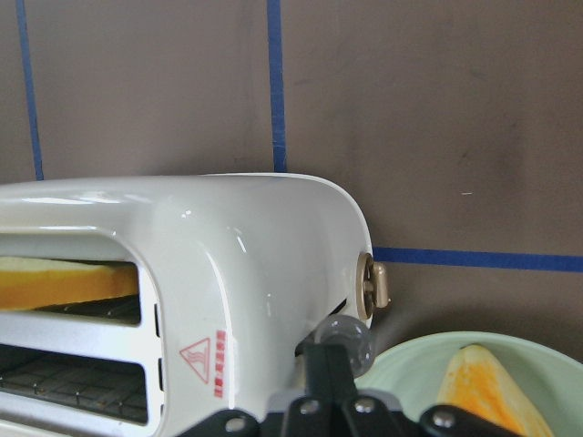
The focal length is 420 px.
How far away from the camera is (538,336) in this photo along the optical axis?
0.26 meters

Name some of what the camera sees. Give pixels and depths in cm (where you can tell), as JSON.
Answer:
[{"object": "clear lever knob", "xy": [344, 342]}, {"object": "small silver end knob", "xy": [373, 287], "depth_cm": 24.9}]

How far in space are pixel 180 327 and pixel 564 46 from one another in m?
0.25

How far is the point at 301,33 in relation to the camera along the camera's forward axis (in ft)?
0.94

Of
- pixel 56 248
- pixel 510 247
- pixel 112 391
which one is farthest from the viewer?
pixel 510 247

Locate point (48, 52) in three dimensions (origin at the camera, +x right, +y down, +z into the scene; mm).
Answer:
(-213, -145, 368)

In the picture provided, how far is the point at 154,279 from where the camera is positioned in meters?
0.16

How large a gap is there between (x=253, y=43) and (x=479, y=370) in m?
0.26

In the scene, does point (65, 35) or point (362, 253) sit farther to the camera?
point (65, 35)

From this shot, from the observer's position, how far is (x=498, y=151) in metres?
0.26

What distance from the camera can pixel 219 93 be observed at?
0.32 metres

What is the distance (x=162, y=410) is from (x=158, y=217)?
7.7 centimetres

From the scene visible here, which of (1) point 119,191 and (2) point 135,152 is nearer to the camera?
(1) point 119,191

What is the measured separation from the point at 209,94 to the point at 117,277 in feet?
0.60

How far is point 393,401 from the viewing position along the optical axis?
0.13 metres

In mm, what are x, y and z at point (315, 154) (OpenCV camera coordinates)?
(16, -45, 296)

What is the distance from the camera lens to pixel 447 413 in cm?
10.5

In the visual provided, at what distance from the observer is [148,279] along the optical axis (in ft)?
0.53
